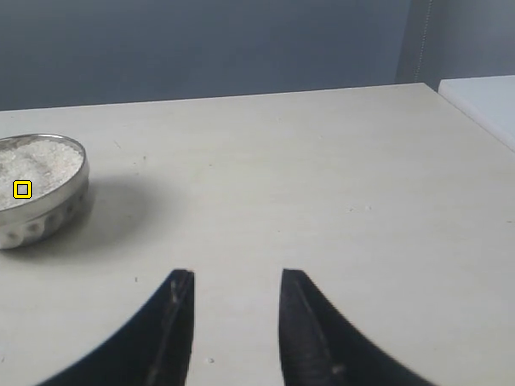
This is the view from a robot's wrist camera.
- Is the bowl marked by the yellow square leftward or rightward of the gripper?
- left
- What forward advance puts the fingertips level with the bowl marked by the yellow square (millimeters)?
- 253 mm
